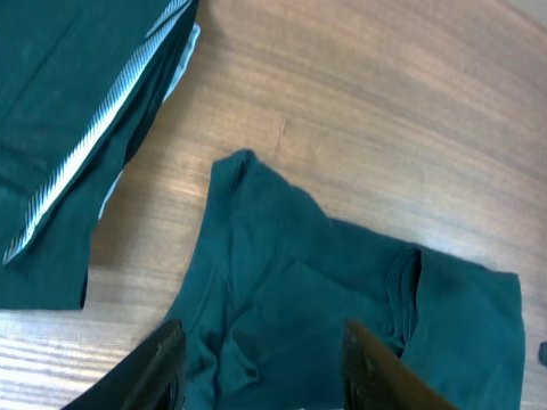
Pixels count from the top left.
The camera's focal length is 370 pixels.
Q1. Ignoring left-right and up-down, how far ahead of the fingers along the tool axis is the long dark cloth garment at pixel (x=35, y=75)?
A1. 139 mm.

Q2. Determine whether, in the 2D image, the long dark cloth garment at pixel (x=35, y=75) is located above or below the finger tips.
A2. Above.

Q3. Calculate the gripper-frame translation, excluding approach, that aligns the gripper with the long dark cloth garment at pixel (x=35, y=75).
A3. 124 mm to the left / 48 mm up.

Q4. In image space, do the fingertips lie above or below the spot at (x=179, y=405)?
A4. Above.

